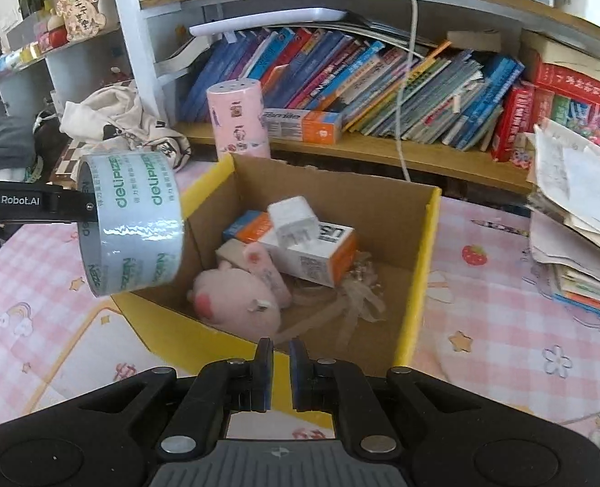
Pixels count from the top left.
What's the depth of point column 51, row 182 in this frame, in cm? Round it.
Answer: ~55 centimeters.
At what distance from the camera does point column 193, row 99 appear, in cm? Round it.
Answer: ~65 centimeters.
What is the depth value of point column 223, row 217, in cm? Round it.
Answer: ~40 centimeters.
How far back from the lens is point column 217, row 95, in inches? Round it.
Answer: ~18 inches.
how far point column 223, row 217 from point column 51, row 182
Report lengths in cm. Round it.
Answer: ~45 centimeters.
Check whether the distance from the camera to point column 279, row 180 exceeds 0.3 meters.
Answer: Yes.
